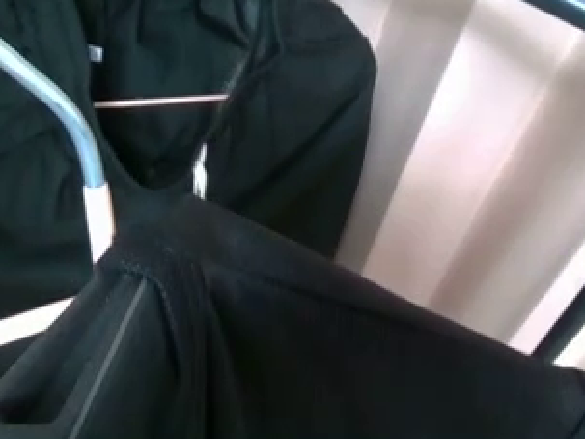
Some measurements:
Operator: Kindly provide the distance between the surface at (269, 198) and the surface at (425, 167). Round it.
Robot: That's roughly 18 cm.
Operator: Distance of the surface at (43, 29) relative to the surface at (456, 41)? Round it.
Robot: 37 cm
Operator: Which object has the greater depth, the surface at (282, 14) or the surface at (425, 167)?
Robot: It's the surface at (425, 167).
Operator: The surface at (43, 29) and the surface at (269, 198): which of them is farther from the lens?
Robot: The surface at (269, 198), it's more distant.
